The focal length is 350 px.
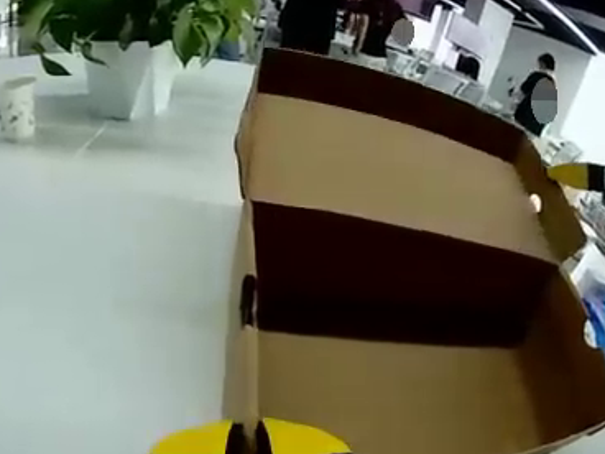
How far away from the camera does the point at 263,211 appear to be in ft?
0.67

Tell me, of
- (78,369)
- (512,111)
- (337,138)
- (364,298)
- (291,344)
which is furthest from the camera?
(512,111)

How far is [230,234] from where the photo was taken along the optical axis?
1.038 ft

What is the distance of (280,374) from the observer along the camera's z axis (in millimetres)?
207

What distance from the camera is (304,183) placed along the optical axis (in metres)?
0.24

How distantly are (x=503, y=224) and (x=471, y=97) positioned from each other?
10.636 ft

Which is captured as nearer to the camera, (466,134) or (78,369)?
(78,369)

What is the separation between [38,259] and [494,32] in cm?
745.6

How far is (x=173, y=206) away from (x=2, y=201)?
0.636 ft

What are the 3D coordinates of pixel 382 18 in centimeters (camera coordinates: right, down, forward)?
(66.7, -161.3, 230.4)

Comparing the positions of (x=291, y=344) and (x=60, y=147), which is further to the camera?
(x=60, y=147)

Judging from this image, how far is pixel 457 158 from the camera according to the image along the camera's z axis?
1.058 feet

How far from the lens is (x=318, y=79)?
30.3 centimetres

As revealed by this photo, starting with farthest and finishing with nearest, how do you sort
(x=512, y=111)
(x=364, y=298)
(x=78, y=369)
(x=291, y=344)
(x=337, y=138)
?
(x=512, y=111) → (x=337, y=138) → (x=364, y=298) → (x=291, y=344) → (x=78, y=369)

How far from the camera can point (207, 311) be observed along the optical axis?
24.1 centimetres

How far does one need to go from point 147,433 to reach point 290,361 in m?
0.10

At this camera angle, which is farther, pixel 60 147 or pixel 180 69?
pixel 180 69

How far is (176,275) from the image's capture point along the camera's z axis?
0.26 m

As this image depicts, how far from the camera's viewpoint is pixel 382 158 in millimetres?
285

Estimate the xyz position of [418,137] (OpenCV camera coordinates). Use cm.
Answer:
(11.6, -9.0, 32.4)

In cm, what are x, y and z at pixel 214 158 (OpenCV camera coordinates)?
(-10.9, -8.8, 42.6)

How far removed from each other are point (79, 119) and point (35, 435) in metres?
0.47

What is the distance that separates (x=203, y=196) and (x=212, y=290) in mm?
129
